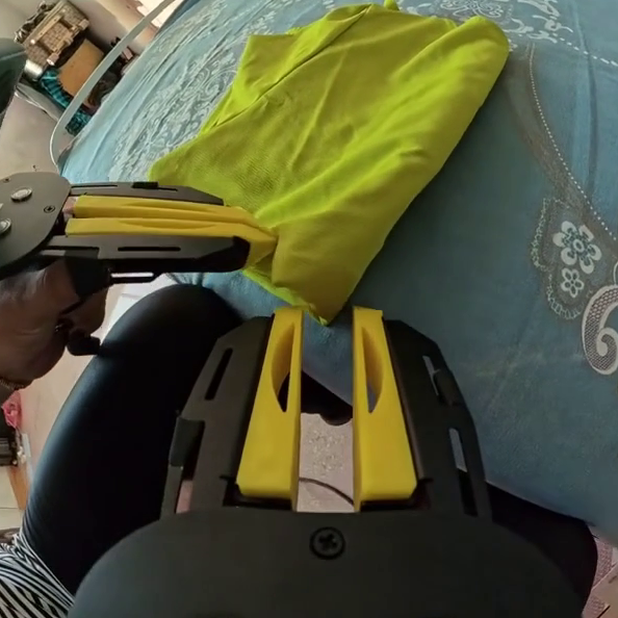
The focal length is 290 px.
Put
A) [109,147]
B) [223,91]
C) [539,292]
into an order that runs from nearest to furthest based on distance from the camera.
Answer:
1. [539,292]
2. [223,91]
3. [109,147]

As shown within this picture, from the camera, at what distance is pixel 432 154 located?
0.227 m

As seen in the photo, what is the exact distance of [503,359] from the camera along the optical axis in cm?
20.7

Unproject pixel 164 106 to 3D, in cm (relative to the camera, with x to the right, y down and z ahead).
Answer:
(-37.1, -51.0, 59.0)

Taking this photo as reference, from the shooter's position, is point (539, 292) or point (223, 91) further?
point (223, 91)

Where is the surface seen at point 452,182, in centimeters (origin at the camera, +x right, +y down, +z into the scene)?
(14.3, -13.0, 25.8)

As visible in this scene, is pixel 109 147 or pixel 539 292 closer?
pixel 539 292

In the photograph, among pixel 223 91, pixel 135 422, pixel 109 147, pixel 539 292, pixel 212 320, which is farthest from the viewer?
pixel 109 147

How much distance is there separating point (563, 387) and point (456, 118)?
268 mm

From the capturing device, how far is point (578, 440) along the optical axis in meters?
0.161

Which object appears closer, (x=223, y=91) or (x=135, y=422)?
(x=135, y=422)

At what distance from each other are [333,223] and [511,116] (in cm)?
26.3

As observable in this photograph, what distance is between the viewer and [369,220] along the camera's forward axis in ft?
0.773

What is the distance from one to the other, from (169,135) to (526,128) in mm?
640

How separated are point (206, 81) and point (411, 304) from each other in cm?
68.5

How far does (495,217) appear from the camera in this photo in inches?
9.24

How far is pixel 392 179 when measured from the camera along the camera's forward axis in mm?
227

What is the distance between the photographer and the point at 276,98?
0.332 m

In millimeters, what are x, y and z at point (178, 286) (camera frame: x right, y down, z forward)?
(-165, -29, 350)

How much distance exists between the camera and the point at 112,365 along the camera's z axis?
0.276 metres

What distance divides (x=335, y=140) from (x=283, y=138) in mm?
67

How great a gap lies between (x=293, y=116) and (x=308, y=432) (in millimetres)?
984

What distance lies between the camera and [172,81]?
2.065ft
